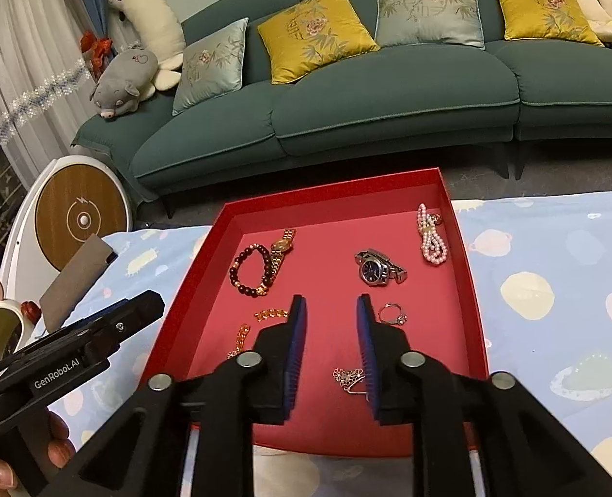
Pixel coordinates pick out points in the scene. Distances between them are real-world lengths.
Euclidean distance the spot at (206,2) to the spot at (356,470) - 191.4 centimeters
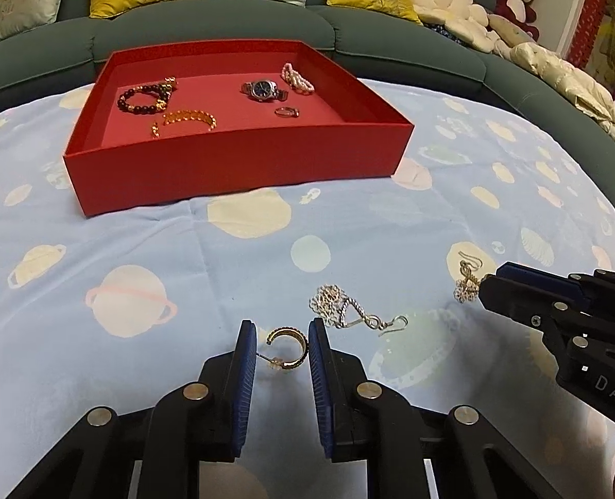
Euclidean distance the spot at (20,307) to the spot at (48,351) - 3.8 centimeters
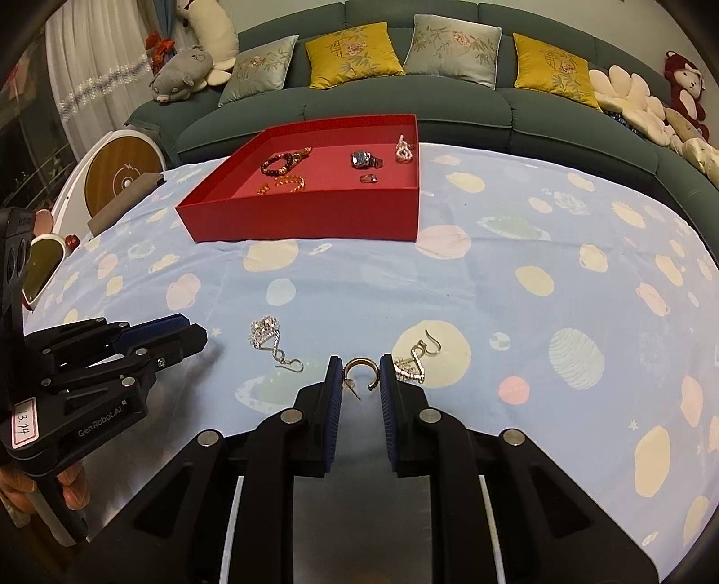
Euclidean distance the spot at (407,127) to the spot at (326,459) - 40.9 centimeters
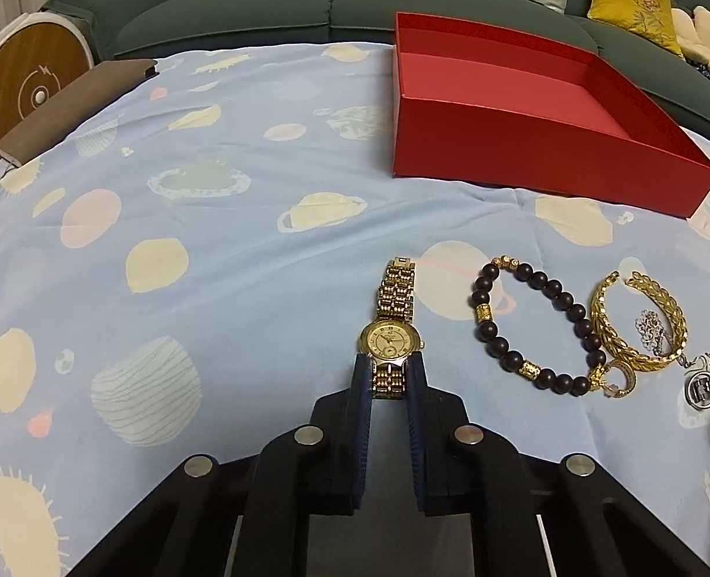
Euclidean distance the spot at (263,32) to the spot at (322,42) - 15.8 centimeters
